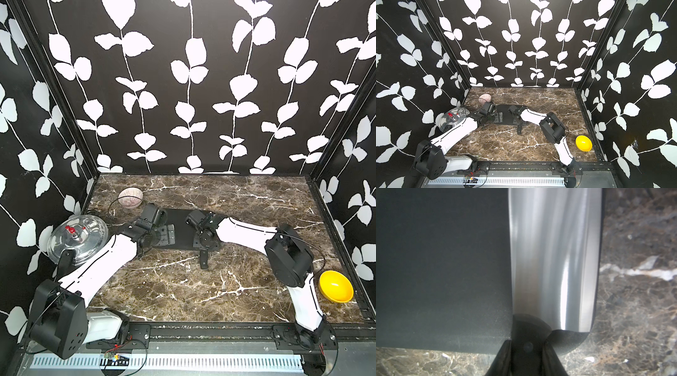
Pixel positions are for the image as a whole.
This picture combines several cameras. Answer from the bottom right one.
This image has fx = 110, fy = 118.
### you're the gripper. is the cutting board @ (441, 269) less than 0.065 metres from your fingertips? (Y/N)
N.

